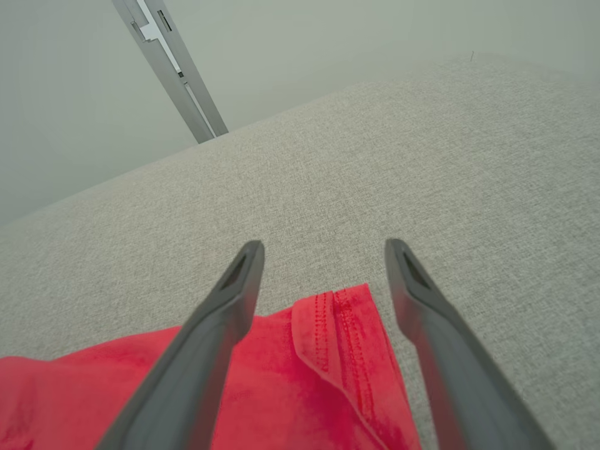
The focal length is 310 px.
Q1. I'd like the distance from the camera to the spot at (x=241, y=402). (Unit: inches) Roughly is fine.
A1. The distance from the camera to the spot at (x=241, y=402) is 5 inches.

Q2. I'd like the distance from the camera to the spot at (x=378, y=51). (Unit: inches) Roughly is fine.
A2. The distance from the camera to the spot at (x=378, y=51) is 25 inches.

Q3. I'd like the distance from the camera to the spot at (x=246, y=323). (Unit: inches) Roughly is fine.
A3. The distance from the camera to the spot at (x=246, y=323) is 3 inches.

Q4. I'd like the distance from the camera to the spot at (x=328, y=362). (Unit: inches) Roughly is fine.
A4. The distance from the camera to the spot at (x=328, y=362) is 5 inches.

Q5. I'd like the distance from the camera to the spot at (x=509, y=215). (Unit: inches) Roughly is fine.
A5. The distance from the camera to the spot at (x=509, y=215) is 7 inches.

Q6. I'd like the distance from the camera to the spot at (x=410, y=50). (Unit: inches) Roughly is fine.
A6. The distance from the camera to the spot at (x=410, y=50) is 26 inches.

